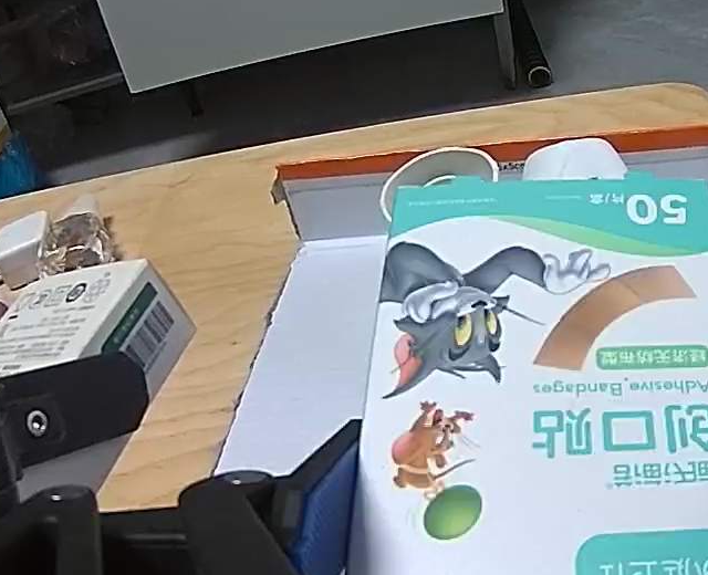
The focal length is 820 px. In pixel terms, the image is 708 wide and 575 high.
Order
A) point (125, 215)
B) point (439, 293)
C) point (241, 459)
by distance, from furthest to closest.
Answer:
point (125, 215), point (241, 459), point (439, 293)

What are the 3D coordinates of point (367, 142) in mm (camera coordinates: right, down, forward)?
(8, -92, 521)

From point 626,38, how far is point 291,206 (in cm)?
114.9

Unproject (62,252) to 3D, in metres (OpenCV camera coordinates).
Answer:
(-0.178, -0.019, 0.478)

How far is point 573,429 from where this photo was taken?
113mm

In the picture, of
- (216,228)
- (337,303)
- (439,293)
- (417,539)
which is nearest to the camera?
(417,539)

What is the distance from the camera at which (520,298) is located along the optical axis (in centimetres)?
13.0

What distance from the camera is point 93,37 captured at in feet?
4.48

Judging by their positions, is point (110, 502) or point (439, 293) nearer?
point (439, 293)

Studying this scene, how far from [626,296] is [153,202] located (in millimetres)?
451

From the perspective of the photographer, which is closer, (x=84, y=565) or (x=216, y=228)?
(x=84, y=565)

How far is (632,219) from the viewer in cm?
13.5

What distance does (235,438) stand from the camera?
35.0 centimetres

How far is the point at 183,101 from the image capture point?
160.4cm

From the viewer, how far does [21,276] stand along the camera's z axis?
1.627ft

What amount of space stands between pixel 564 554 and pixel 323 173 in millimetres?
331

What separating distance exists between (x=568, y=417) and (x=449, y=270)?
0.04 meters

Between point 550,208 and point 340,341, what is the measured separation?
0.806 feet

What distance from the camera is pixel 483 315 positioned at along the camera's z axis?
13.0 centimetres

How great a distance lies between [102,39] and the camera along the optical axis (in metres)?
1.36

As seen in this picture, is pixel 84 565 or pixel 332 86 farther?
pixel 332 86

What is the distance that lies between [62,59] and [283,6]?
50.1 centimetres

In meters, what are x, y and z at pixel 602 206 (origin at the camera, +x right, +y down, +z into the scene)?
(0.043, -0.014, 0.138)
